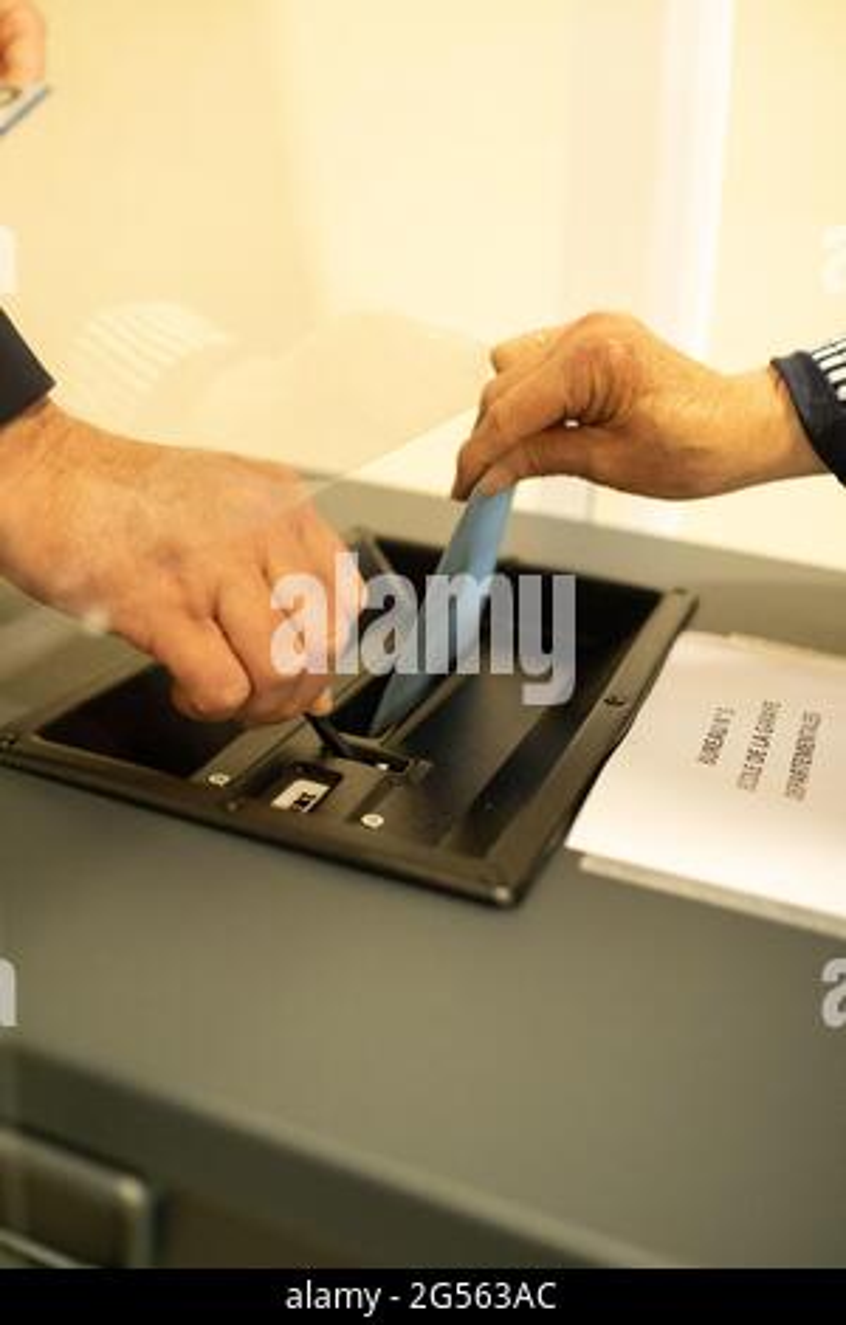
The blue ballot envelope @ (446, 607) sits 72.0 cm from the camera.
